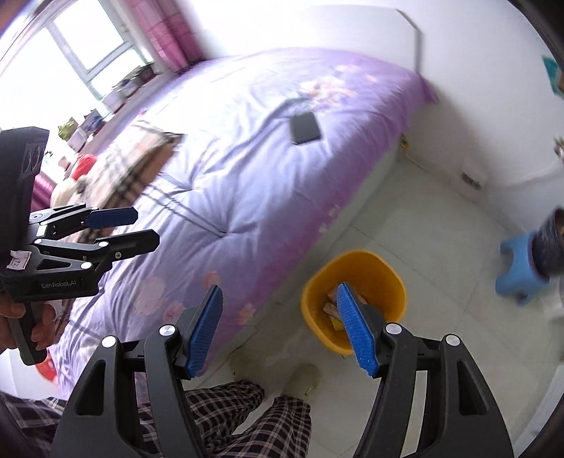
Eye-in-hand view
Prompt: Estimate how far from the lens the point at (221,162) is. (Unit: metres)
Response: 0.599 metres

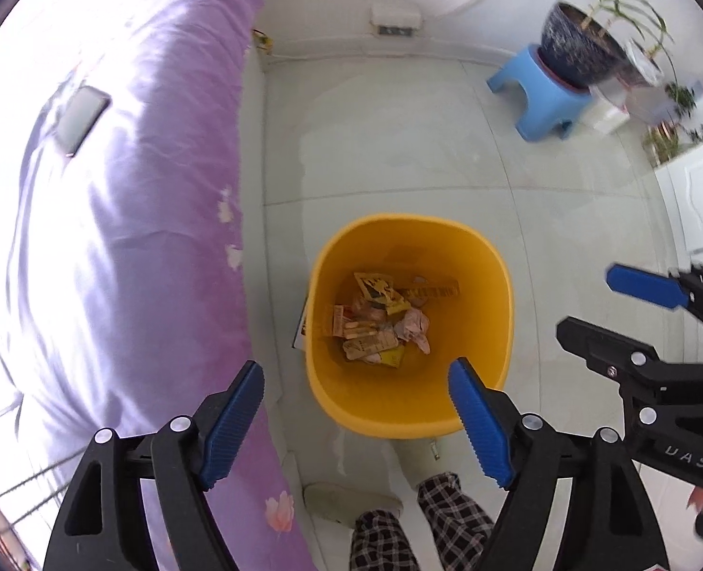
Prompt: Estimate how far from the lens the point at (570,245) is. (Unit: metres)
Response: 0.681 metres

